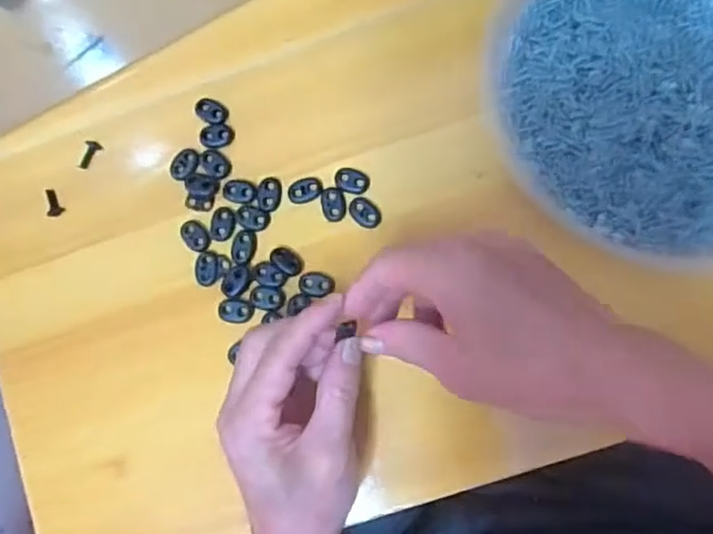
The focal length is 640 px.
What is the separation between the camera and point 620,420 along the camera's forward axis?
0.28 metres

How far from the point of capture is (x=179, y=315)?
0.44 metres

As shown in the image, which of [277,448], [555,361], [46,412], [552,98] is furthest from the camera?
[46,412]

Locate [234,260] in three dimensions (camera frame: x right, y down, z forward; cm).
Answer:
(-7.7, -0.4, 40.8)

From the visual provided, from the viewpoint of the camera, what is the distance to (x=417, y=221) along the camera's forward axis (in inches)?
15.79

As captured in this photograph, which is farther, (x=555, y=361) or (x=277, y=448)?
(x=277, y=448)

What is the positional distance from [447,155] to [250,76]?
0.461ft

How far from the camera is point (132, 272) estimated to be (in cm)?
44.6

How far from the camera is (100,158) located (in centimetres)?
43.2

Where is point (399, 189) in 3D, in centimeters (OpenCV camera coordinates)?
(2.7, -4.9, 40.6)

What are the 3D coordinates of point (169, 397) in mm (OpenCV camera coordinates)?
(-127, 88, 434)

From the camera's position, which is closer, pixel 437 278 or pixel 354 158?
pixel 437 278

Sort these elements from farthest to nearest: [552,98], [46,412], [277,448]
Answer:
1. [46,412]
2. [552,98]
3. [277,448]

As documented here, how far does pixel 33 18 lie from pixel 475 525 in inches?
18.55

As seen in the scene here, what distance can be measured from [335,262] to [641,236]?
0.18 m

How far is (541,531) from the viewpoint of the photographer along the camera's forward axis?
43.8 centimetres

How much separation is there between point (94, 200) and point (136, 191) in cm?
2.8

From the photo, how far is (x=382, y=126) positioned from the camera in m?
0.43

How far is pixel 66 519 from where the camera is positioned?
40.8cm

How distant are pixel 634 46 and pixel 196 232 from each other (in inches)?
11.26

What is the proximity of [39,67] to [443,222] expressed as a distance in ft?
1.02

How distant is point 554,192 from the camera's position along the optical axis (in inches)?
14.81

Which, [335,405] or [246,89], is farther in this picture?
[246,89]
